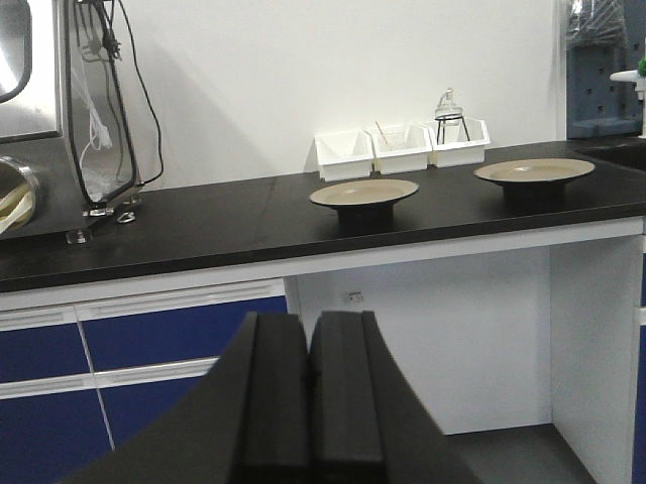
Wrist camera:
**how far away is pixel x=259, y=211 from the camera in this shot
(Unit: centimetres)**
116.2 centimetres.

**I need to know if pixel x=559, y=71 is closer than 100 centimetres to the camera. Write 1 for yes and 0 for no.**
0

**What distance is pixel x=585, y=451 from the camera at, in centimetres?**
124.8 centimetres.

**For this image, determine the depth of pixel x=603, y=397. (Unit: centimetres)**
113.3 centimetres.

**What distance is pixel x=31, y=122 from the camera at, in centimetres?**
102.6 centimetres.

